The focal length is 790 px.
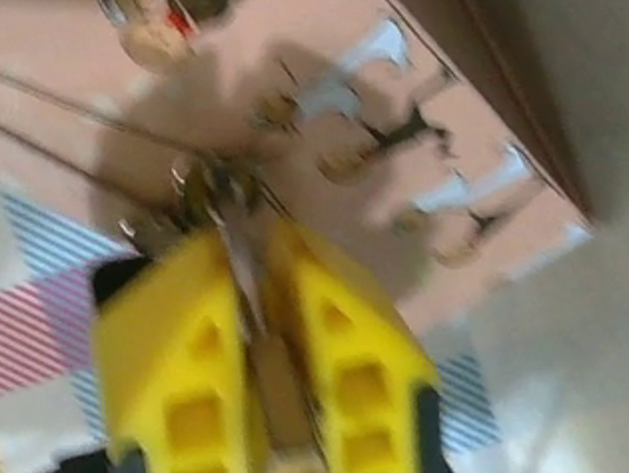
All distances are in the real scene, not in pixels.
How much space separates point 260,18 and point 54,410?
607 millimetres

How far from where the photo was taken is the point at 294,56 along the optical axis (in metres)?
0.155

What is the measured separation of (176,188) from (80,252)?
51.9 cm

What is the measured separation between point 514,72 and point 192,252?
7.56 inches

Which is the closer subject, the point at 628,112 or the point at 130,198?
the point at 130,198

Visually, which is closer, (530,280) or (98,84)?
(98,84)

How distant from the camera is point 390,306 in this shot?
5.79 inches

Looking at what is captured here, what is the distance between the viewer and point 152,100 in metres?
0.156

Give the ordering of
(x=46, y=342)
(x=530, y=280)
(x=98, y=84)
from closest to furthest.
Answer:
(x=98, y=84) < (x=530, y=280) < (x=46, y=342)

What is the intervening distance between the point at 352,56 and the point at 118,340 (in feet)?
0.233

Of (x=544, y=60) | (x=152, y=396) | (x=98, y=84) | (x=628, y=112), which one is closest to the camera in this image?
(x=152, y=396)

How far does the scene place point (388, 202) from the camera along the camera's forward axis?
0.208 m

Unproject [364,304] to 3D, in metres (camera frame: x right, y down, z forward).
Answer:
(0.009, 0.012, 0.136)

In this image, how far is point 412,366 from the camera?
0.460 ft

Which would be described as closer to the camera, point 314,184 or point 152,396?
point 152,396

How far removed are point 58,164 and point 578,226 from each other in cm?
16.4

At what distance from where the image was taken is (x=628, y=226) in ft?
0.747

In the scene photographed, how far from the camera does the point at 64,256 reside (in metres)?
0.665

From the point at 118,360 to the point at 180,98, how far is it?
0.175ft

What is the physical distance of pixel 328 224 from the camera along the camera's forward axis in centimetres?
21.0

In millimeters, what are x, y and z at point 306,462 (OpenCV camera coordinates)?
(-1, 36, 124)

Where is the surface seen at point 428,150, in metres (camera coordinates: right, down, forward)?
(0.027, -0.020, 0.191)

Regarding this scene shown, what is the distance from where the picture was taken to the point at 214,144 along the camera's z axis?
0.555ft
